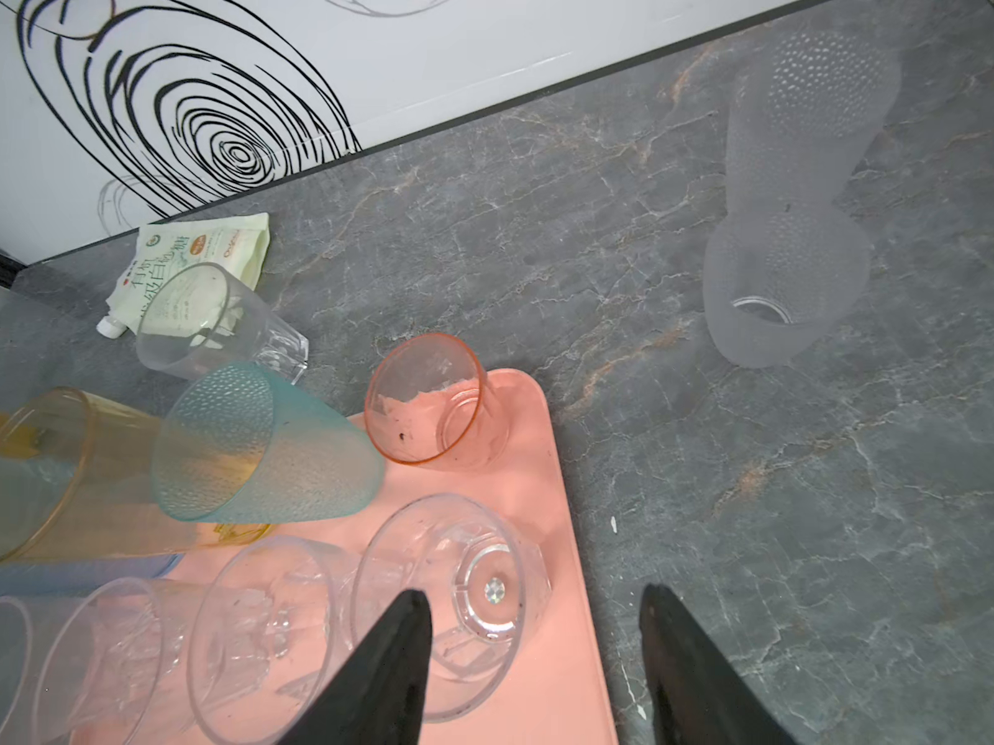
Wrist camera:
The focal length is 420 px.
Operator: How much more must the gripper move forward for its fingers to be level with the salmon-pink tray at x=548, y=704?
Robot: 2.7in.
Operator: how to center the jaws on the salmon-pink tray? left or right, up or down, how much
Robot: Right 0.4in and down 6.9in.
